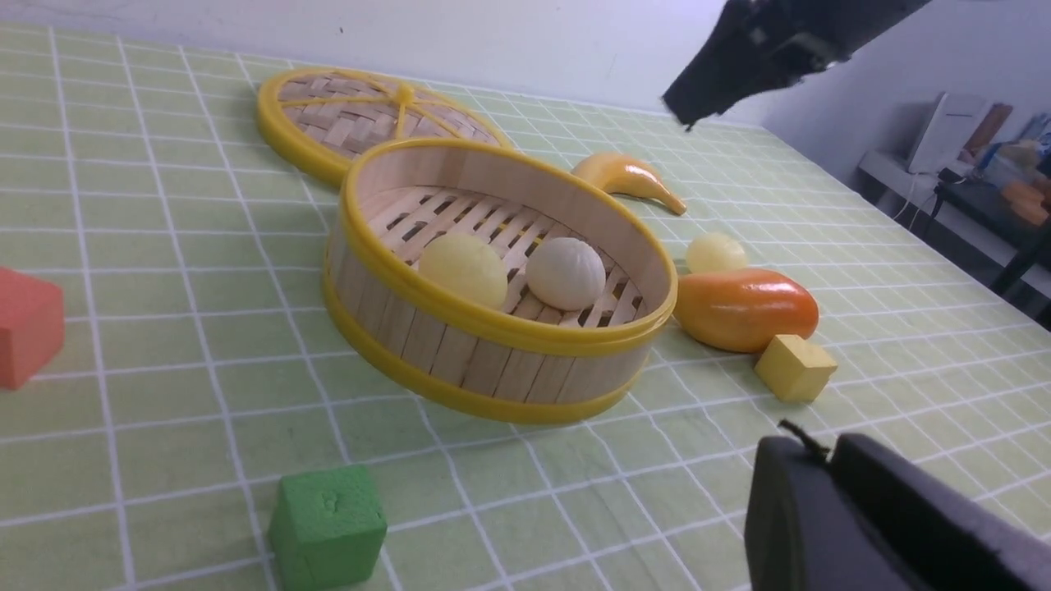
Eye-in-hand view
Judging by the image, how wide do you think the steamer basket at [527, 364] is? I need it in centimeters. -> 18.9 cm
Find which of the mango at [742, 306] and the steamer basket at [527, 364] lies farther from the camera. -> the mango
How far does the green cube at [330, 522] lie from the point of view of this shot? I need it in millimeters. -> 286 mm
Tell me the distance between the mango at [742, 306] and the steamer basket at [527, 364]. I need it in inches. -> 8.0 in
